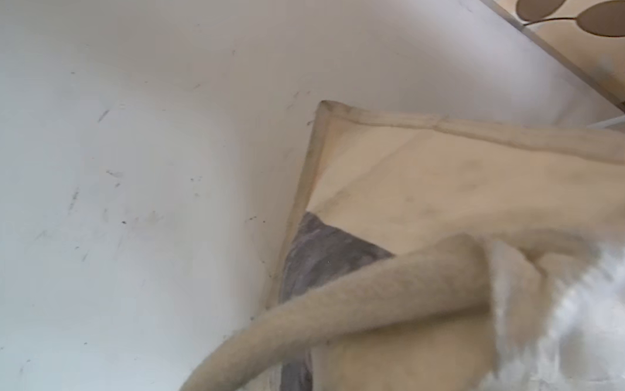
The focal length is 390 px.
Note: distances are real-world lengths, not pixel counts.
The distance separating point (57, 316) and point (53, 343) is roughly 17 mm.
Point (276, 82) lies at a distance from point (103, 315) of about 242 mm.
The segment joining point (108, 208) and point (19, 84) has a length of 106 mm.
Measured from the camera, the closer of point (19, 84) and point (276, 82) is point (19, 84).
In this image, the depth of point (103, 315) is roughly 311 mm.
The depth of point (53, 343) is 297 mm.
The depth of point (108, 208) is 322 mm.
